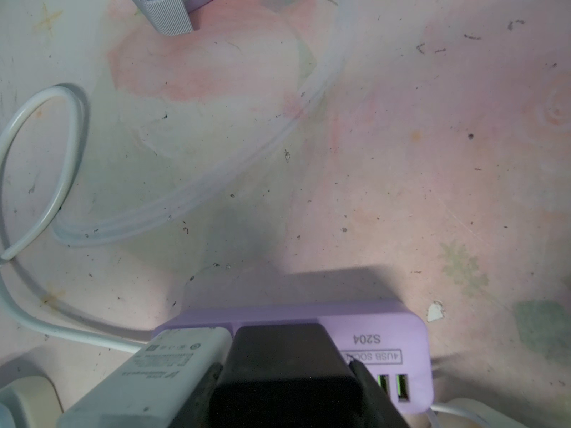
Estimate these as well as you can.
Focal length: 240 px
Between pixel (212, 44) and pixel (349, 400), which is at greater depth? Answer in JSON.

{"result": "pixel (212, 44)"}

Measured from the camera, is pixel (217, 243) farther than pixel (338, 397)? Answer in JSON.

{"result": true}

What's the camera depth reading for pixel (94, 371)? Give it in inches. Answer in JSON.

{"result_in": 6.9}

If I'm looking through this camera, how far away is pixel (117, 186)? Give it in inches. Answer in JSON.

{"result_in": 7.2}

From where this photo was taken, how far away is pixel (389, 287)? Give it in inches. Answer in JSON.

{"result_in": 5.9}

